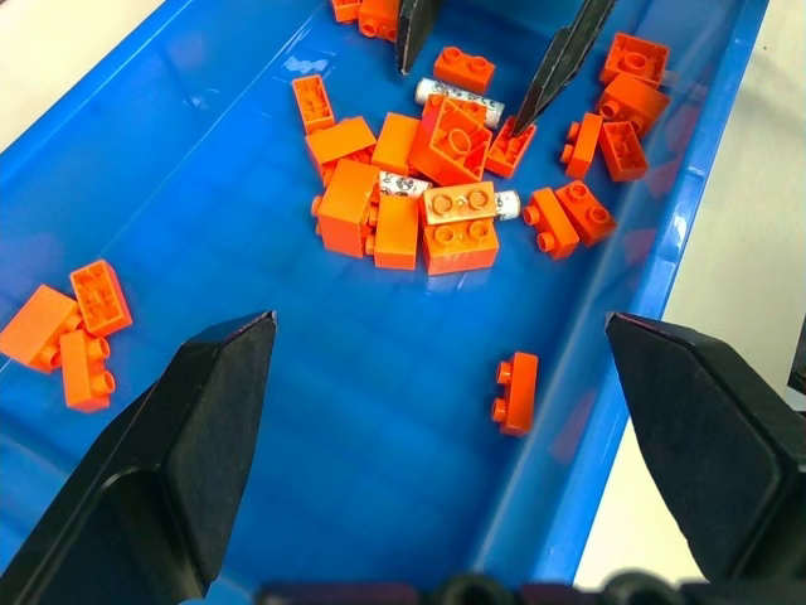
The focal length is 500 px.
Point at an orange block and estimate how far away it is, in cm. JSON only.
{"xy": [29, 339], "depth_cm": 19.0}
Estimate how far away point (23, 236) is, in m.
0.19
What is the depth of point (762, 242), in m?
0.24
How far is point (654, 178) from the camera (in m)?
0.21
